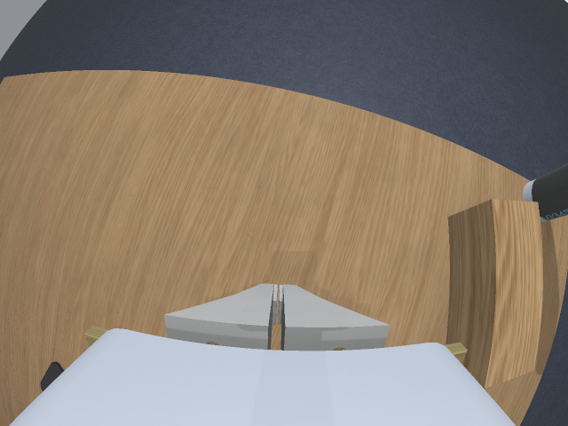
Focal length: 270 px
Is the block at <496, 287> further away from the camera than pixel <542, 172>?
No.
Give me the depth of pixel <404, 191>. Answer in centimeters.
I'd say 22 cm.
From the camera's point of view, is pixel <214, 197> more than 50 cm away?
No.
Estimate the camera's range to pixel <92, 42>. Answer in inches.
The camera is 52 in from pixel <92, 42>.
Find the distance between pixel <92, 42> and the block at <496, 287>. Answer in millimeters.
roughly 2335 mm
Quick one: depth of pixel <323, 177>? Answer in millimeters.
That's 222 mm.
